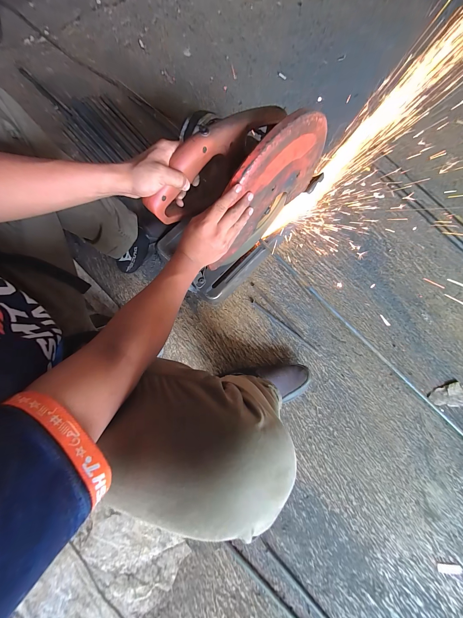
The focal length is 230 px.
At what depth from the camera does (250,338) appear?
0.705 m

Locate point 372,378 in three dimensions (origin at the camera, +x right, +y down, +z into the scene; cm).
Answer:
(41.6, 20.5, 67.8)

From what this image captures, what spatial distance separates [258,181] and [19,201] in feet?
1.117

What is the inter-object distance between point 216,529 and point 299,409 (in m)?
0.539

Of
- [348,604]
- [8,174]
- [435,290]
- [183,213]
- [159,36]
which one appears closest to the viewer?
[8,174]

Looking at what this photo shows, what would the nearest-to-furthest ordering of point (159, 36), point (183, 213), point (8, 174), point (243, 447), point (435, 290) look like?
1. point (243, 447)
2. point (8, 174)
3. point (183, 213)
4. point (435, 290)
5. point (159, 36)

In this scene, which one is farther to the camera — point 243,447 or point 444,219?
point 444,219

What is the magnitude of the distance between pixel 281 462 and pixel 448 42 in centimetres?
122.5

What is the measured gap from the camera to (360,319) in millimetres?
716

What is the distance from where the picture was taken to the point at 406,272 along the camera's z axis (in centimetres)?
74.9

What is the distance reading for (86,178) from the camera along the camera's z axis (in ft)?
1.050

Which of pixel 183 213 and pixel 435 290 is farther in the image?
pixel 435 290

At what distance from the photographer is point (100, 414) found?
220mm

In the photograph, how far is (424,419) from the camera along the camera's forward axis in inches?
25.81

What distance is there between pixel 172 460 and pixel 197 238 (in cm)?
31.3

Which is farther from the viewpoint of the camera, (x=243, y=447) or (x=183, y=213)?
(x=183, y=213)

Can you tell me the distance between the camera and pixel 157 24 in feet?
3.065

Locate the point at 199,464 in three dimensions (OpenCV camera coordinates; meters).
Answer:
(-0.026, 0.126, 0.188)

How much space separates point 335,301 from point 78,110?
1.093m

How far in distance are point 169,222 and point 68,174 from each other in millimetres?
152

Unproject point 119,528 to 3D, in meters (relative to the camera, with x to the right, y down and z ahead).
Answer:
(-0.290, 0.568, 0.596)

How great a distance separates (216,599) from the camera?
0.570m

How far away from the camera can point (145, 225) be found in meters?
0.686
